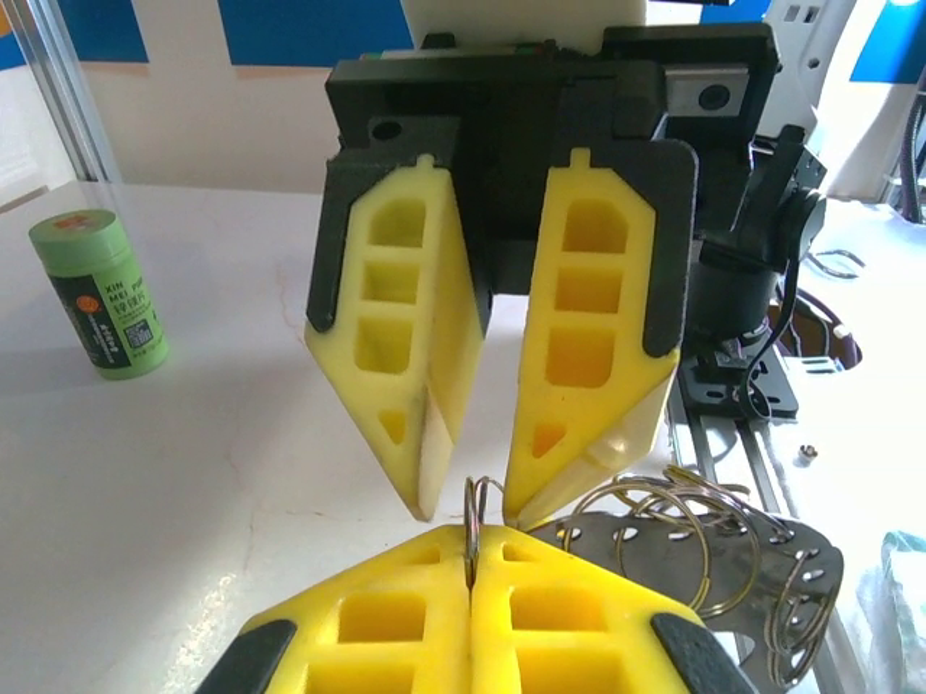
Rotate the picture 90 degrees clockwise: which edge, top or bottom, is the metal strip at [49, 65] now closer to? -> Top.
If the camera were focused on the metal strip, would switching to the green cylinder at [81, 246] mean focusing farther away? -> No.
